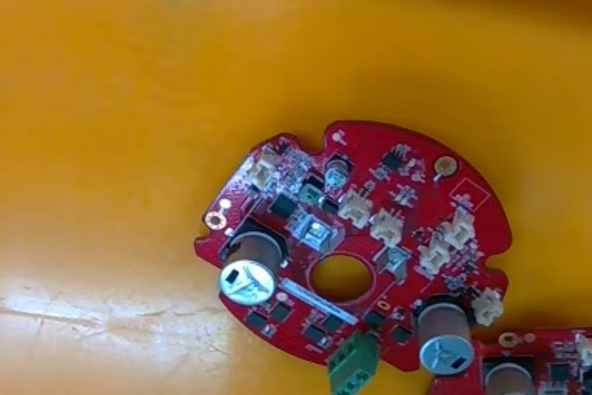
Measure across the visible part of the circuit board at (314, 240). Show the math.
Actual span ≈ 8.6 cm
Endpoints: (208, 231), (491, 255)
Span in the image = √((491 - 208)² + (255 - 231)²) = 284 px
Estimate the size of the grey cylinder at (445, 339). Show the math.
Actual span ≈ 2.1 cm
Endpoints: (442, 301), (448, 373)
Span in the image = √((448 - 442)² + (373 - 301)²) = 72 px
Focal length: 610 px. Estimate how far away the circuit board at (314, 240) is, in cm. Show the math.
Distance from the camera = focal length · actual span / span in the image = 610 · 8.6 / 284 = 18.5 cm
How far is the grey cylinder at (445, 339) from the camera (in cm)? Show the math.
Distance from the camera = focal length · actual span / span in the image = 610 · 2.1 / 72 = 17.8 cm
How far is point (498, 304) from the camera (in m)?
0.187
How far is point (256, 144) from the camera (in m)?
0.178
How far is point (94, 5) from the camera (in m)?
0.162
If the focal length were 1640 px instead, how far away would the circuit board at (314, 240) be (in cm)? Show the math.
Distance from the camera = focal length · actual span / span in the image = 1640 · 8.6 / 284 = 49.7 cm
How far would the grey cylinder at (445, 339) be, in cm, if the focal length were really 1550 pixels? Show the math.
Distance from the camera = focal length · actual span / span in the image = 1550 · 2.1 / 72 = 45.2 cm
